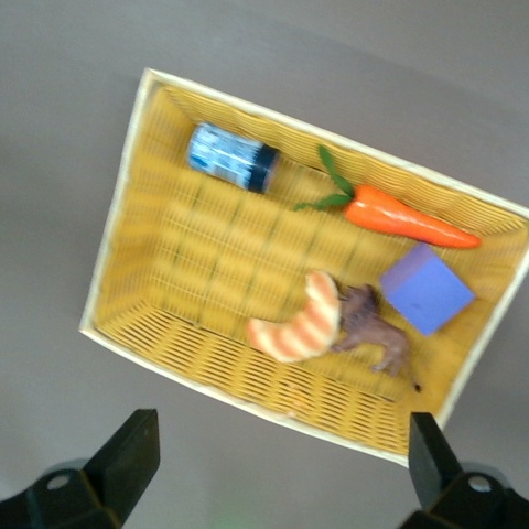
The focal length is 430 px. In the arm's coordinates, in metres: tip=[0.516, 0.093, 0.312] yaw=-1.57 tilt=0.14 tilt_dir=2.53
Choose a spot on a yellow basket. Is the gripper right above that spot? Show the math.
Yellow basket: pixel (202, 254)
Spot straight below the gripper: (327, 255)
Error right in the picture ≈ -0.140 m
Error up in the picture ≈ 0.001 m
Picture right, in the arm's axes = (cos(yaw), sin(yaw)) = (cos(-1.57), sin(-1.57)) = (0.001, -1.000)
Picture up, in the arm's axes = (-sin(yaw), cos(yaw)) = (1.000, 0.001)
Move = error right × picture right + error up × picture up = -0.140 × (0.001, -1.000) + 0.001 × (1.000, 0.001) = (0.001, 0.140) m
Target = tip + move = (0.516, 0.093) + (0.001, 0.140) = (0.517, 0.233) m
Distance to move = √(0.001² + 0.140²) = 0.140 m
Lined up (within 0.02 m)? 0.140 ≥ 0.02, so no
